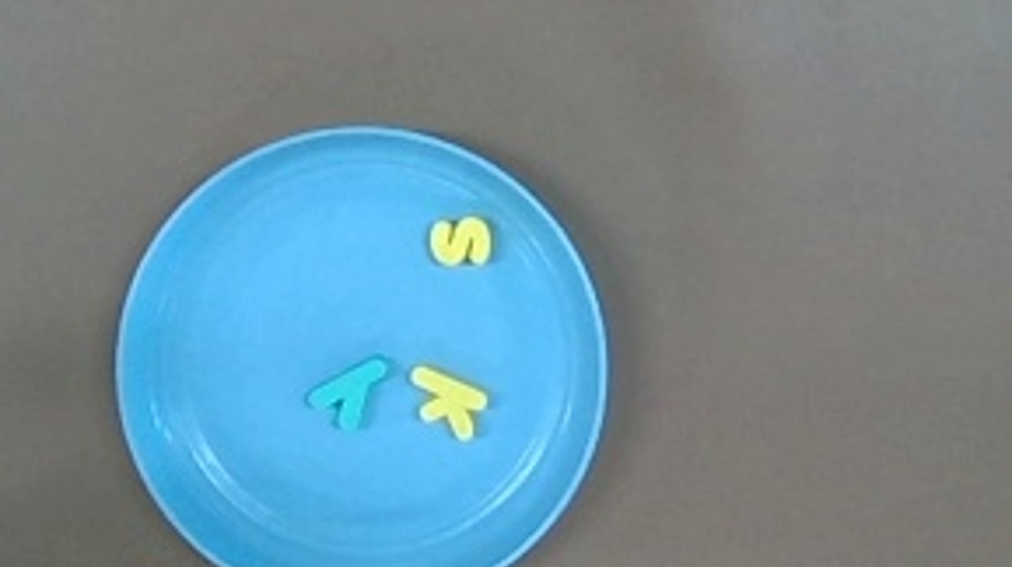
The true width of the blue plate near [292, 295] is 20 cm.
